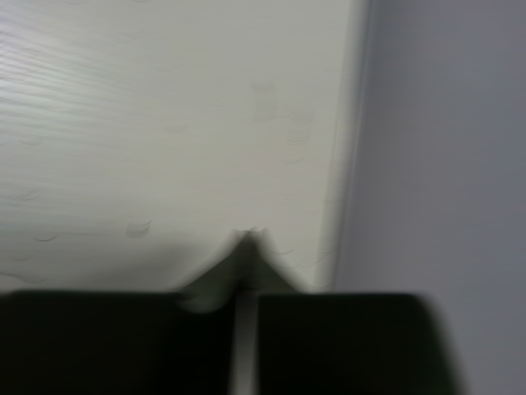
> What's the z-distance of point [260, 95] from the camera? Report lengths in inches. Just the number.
9
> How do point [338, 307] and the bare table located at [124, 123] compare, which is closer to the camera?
point [338, 307]
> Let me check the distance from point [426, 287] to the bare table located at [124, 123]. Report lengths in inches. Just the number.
11
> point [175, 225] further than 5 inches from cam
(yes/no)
Yes
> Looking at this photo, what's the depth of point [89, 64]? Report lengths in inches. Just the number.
7
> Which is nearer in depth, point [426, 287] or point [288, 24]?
point [288, 24]
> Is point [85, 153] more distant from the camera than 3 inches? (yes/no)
Yes
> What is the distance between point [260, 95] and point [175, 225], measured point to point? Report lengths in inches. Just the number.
4
